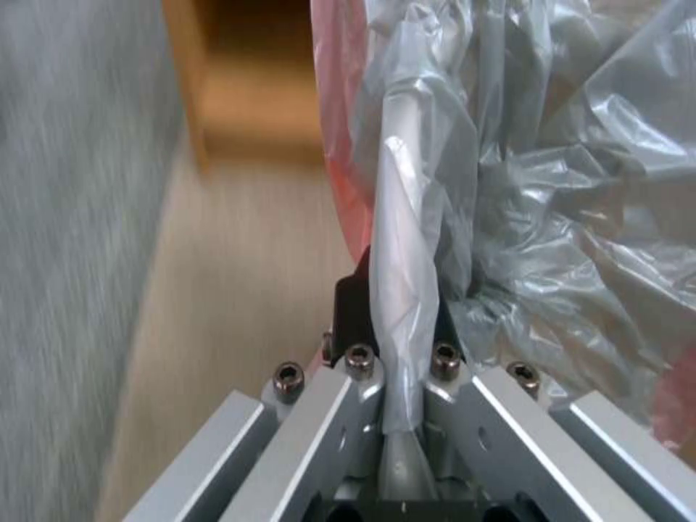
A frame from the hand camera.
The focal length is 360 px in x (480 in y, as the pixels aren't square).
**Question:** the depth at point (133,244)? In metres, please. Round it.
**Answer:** approx. 0.38 metres

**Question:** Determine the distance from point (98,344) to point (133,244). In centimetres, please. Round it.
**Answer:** approx. 9 centimetres

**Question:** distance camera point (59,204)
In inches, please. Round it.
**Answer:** approx. 15 inches

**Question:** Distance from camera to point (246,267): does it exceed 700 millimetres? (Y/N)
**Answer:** N

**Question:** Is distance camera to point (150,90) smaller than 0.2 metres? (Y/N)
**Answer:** N

